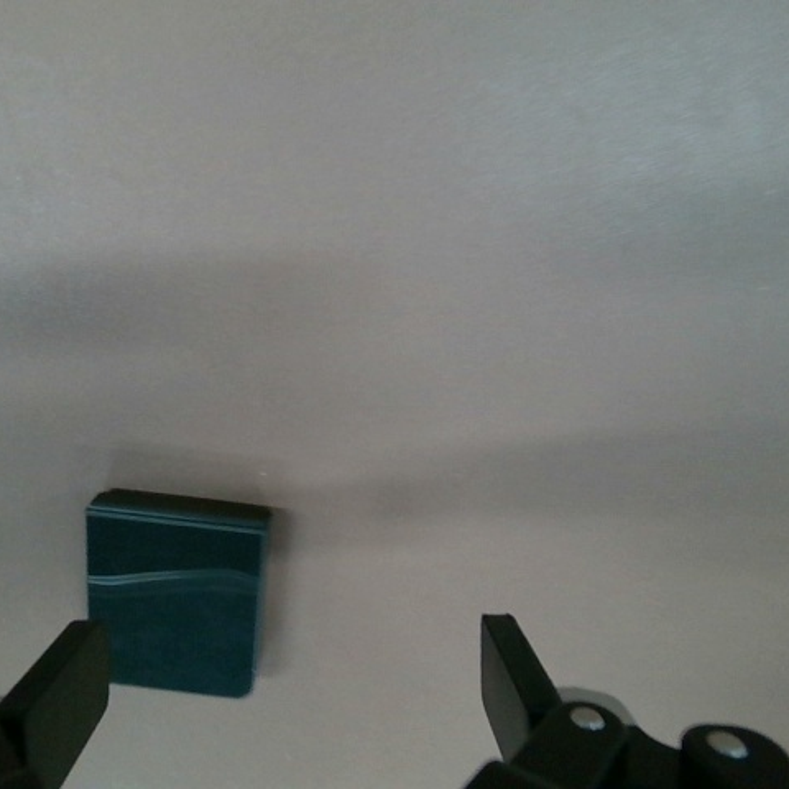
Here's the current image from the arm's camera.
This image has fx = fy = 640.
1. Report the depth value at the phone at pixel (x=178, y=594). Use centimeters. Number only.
25.1
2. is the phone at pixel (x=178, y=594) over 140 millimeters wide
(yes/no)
No
